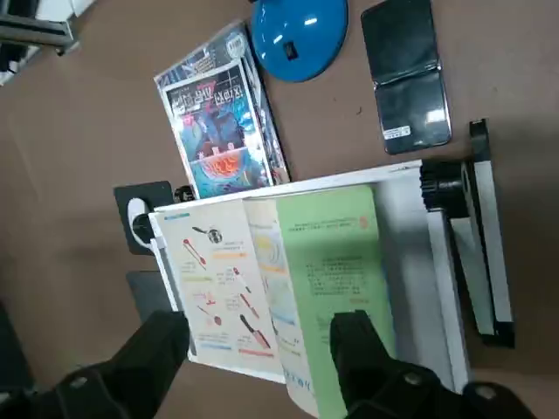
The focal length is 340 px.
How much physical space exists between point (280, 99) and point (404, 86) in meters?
0.173

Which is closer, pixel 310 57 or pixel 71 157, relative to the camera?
pixel 310 57

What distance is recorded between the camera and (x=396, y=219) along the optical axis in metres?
0.307

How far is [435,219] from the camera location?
0.282m

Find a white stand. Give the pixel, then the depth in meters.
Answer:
(410, 263), 0.313 meters

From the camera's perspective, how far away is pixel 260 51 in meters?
0.464

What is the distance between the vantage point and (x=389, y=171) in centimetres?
29.8

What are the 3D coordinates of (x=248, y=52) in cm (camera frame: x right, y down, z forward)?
(-4.8, -22.7, 47.7)

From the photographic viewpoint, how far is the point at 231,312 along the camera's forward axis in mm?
461

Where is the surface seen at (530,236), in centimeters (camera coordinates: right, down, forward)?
(26.4, 2.6, 35.5)

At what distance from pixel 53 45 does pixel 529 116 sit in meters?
0.867

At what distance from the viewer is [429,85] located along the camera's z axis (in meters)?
0.366

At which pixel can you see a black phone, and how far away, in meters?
(406, 78), 0.376 meters

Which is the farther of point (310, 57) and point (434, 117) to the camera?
point (310, 57)

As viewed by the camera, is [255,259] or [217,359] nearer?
[255,259]

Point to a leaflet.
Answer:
(218, 132)

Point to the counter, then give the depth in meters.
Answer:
(78, 218), 0.914 meters

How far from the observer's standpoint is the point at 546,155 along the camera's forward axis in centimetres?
33.1

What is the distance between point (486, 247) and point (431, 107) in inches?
6.32

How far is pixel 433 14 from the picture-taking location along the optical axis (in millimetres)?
351

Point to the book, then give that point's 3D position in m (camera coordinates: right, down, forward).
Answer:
[288,288], at (0.006, 0.076, 0.338)

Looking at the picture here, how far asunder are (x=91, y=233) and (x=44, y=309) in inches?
23.69
